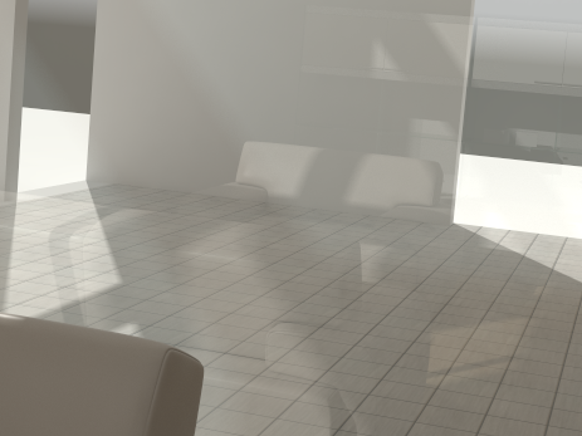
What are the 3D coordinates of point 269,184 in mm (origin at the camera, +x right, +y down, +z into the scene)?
(-55, -88, 2873)

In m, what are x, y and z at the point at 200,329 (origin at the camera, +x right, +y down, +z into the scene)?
(-0.24, 0.30, 2.98)

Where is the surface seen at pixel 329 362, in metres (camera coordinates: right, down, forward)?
(0.10, 0.37, 2.88)

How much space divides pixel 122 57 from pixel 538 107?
1.10 metres

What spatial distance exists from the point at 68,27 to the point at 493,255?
1.28 metres

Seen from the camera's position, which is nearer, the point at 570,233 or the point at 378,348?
the point at 570,233

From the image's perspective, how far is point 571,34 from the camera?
2.60 metres

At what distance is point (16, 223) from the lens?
3.11 m

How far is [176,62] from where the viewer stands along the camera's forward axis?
2909mm

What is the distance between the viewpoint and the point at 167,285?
299 centimetres

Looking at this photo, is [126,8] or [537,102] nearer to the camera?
[537,102]

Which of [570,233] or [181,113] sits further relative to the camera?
[181,113]

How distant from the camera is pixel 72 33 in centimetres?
299

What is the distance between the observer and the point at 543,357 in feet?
8.91

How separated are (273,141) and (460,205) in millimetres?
505

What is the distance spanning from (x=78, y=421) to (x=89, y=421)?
22mm

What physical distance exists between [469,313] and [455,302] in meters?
0.04

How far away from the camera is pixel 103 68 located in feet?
9.76

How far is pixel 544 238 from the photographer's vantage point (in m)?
2.68

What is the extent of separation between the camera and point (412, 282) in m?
2.79

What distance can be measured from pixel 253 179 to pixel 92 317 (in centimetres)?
61
